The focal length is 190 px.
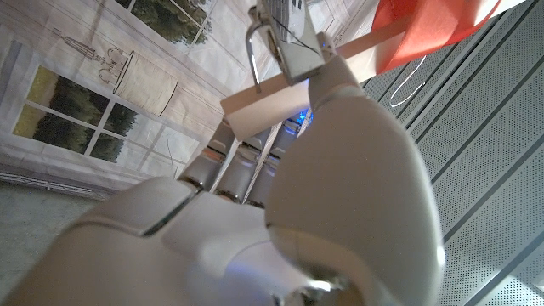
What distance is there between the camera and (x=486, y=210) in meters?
0.89

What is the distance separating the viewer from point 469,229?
0.91 metres

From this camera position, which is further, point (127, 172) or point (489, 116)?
point (489, 116)

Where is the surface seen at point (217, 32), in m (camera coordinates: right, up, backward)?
(-0.153, 0.308, -0.495)

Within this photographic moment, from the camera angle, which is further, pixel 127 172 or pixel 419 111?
pixel 419 111

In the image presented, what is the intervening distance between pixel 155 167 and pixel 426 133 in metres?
1.42

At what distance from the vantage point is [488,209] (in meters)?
0.89

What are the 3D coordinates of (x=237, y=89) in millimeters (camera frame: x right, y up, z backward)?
(-119, 203, -592)

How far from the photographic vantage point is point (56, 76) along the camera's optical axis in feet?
1.35

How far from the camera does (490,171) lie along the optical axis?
36.71 inches

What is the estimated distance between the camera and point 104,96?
0.46 m

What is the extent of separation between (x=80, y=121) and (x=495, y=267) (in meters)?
1.57

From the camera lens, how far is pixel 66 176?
51.1 cm

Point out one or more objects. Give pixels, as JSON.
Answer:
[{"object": "slat", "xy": [280, 98]}]

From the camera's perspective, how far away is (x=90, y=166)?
0.52 m

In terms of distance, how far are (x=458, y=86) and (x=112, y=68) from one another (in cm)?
166.0

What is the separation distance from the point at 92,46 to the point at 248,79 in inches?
14.27

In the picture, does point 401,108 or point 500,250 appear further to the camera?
point 401,108
